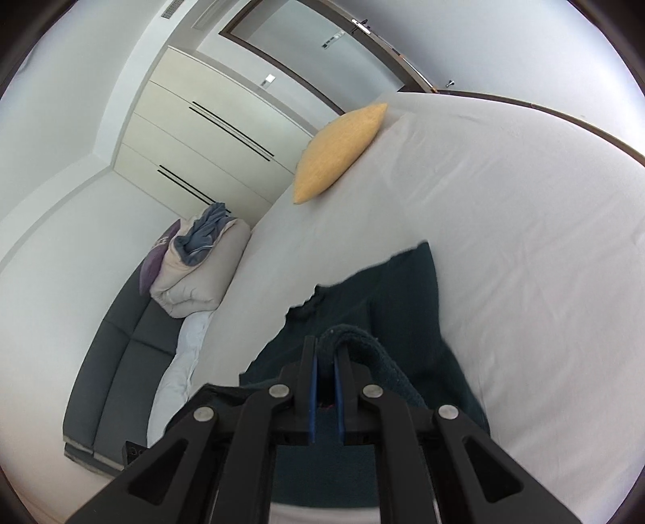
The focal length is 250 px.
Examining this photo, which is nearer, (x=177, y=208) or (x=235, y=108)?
(x=235, y=108)

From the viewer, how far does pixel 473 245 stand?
9.79 inches

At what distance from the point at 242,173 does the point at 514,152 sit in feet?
8.169

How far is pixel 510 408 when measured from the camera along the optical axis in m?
0.135

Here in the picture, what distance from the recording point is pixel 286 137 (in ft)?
6.900

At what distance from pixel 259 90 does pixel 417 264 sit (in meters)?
2.586

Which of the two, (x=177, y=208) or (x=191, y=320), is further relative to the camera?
(x=177, y=208)

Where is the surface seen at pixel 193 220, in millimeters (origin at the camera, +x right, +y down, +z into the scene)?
(-858, -378, 1449)

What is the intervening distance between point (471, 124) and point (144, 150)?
2.949 metres

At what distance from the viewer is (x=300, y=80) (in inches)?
88.32

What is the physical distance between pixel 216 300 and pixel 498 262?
138.9cm

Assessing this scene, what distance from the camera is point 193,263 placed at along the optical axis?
128.6 centimetres

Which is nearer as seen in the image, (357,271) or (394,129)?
(357,271)

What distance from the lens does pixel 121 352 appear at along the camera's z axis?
1.216 meters

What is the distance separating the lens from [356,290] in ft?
1.239

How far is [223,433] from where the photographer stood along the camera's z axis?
0.061 meters

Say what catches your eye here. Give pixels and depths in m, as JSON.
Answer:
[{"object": "yellow cushion", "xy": [339, 149], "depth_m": 0.695}]

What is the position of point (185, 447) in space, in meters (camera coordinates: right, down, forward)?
(-0.041, 0.050, 0.052)
